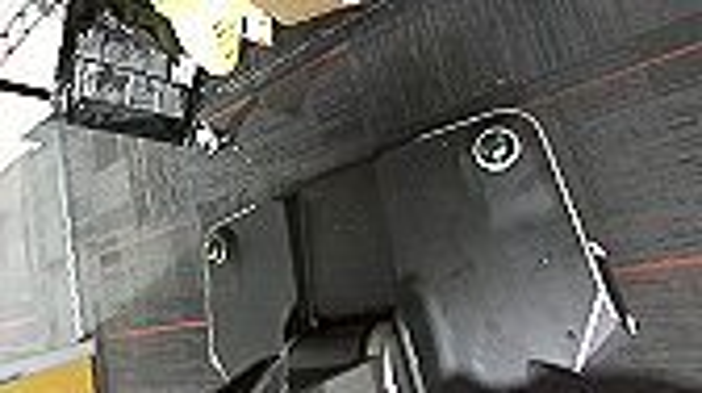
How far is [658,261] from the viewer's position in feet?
1.99

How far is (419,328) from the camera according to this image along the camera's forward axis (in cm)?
48.8

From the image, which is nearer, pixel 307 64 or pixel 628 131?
pixel 628 131

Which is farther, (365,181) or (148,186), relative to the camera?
(148,186)

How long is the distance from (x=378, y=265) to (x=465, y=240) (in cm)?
15.0

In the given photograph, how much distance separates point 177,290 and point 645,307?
48.45 inches

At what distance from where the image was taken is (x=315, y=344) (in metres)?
0.50

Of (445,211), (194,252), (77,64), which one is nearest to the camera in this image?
(445,211)

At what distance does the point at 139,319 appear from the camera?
1.33 m

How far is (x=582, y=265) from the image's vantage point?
0.41 metres

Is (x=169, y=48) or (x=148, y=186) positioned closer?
(x=169, y=48)

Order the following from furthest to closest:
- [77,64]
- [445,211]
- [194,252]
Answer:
[194,252], [77,64], [445,211]

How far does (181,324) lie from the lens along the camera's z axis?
1212 mm

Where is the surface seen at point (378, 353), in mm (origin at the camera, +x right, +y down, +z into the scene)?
(45, 185, 440)

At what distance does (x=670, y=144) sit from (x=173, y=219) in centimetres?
128.3

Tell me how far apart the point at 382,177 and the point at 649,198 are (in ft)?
1.51

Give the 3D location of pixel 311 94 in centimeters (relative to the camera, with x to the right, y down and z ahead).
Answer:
(-7.7, -27.3, 94.3)

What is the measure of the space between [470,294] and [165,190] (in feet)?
3.65

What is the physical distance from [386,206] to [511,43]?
0.44 m

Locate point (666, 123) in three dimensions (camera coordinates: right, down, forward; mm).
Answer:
(535, -126, 595)

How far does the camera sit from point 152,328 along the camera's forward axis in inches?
50.97

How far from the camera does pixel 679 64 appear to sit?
58.5cm

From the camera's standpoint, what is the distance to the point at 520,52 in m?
0.70
